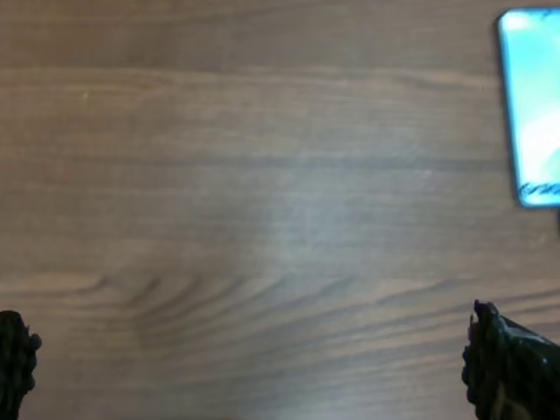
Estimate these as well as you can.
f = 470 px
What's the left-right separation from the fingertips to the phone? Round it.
Right 24 cm
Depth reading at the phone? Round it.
36 cm
